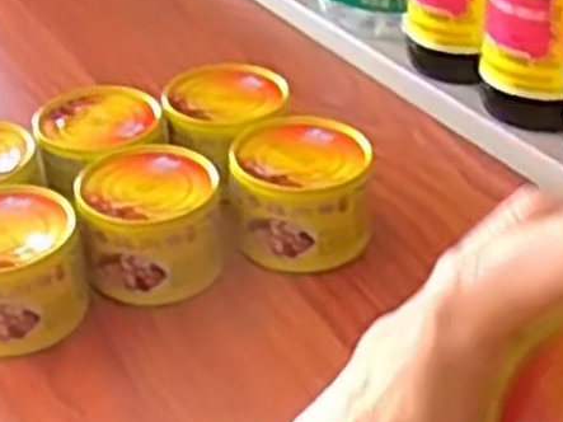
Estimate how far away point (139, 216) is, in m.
0.473
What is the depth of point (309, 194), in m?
0.484
